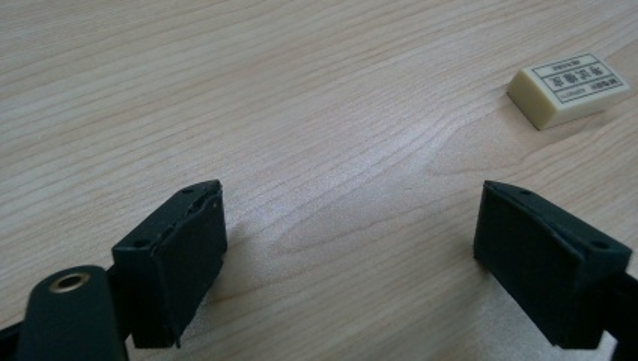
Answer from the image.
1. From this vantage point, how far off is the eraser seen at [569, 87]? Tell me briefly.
The eraser seen at [569, 87] sits 11.7 centimetres from the camera.
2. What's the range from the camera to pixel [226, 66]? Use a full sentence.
The distance between the camera and pixel [226, 66] comes out to 14.1 centimetres.
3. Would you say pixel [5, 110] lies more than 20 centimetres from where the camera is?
nope
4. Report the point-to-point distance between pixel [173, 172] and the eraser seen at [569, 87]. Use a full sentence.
A string stretched from pixel [173, 172] to the eraser seen at [569, 87] would measure 14.6 centimetres.
